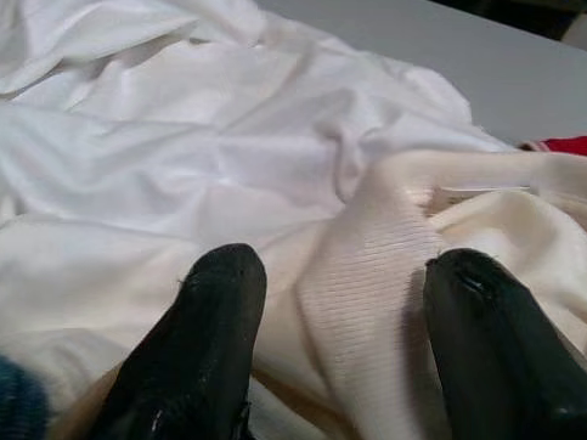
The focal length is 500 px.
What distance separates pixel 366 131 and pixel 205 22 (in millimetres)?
128

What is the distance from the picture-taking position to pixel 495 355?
69 millimetres

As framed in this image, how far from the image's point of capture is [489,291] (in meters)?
0.08

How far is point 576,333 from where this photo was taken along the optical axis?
12.4 centimetres

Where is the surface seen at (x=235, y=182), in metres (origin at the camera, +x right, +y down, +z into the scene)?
(-0.022, -0.014, 0.188)

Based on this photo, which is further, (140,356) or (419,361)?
(419,361)

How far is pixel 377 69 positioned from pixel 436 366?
0.23 meters

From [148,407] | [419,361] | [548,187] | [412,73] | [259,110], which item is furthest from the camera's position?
[412,73]

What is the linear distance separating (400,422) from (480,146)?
139 mm

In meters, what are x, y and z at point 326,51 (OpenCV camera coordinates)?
(0.017, -0.087, 0.257)

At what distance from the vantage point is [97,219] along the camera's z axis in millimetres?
154

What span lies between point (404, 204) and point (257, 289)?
46mm

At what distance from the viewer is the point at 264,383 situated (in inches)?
4.02

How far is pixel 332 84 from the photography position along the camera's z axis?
23.8 cm

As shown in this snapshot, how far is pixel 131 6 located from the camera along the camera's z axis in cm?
26.7

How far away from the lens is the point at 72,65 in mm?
223

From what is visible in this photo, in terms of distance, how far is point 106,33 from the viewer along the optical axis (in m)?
0.24

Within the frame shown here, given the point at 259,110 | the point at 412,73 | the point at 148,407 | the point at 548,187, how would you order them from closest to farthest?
the point at 148,407
the point at 548,187
the point at 259,110
the point at 412,73

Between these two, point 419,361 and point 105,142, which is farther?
point 105,142

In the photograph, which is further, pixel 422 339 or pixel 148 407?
pixel 422 339

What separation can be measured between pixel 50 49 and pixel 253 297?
0.19 metres

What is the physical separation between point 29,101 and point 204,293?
0.16 m

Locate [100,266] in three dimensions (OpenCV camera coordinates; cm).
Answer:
(-5.5, 1.4, 14.2)
